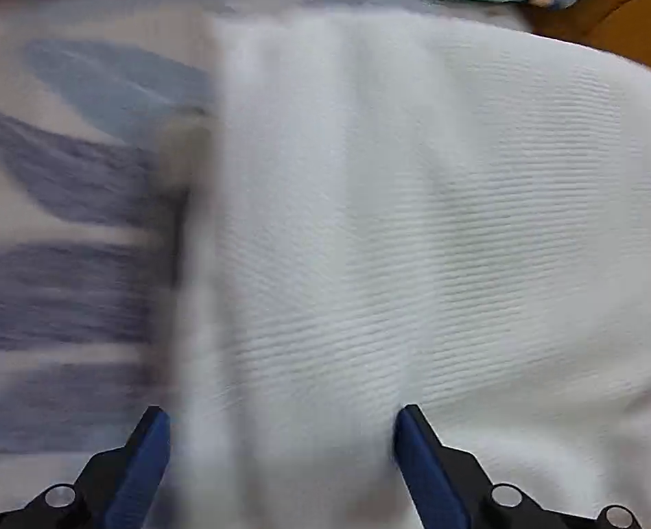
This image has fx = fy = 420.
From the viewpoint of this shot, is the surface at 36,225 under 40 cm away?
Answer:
Yes
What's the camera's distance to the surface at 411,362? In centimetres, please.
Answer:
Maybe 11.8 cm.
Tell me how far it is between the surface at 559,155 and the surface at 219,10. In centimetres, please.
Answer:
About 30.6 cm, straight-line.
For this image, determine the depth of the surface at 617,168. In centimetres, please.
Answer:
Estimated at 13.0 cm.
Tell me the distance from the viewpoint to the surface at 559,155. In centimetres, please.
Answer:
Maybe 12.8 cm.
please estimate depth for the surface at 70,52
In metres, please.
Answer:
The depth is 0.253 m.
